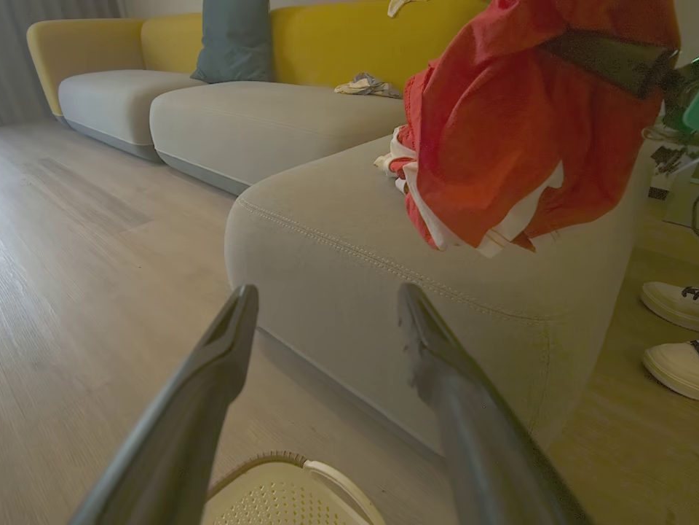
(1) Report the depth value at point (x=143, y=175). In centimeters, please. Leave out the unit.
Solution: 159
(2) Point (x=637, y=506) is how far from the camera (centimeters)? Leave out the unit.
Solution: 53
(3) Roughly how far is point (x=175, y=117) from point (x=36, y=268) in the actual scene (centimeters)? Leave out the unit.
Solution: 73
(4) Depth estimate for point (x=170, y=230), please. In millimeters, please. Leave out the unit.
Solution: 1170
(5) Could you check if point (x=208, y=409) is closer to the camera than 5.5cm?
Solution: No
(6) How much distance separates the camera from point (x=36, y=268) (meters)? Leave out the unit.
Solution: 0.98
